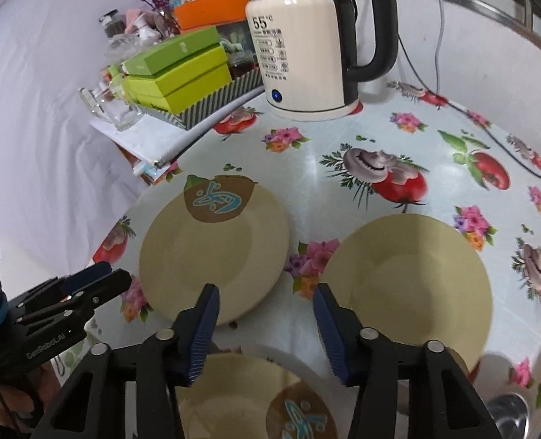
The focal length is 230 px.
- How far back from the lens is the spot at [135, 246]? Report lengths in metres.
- around 0.240 m
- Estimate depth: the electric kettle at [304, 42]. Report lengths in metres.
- around 0.209 m
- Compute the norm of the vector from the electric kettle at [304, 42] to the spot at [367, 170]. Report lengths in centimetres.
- around 16.4 cm
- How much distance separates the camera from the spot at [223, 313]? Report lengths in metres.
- around 0.165 m
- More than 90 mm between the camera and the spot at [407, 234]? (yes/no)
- yes
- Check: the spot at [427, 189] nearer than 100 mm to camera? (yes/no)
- no
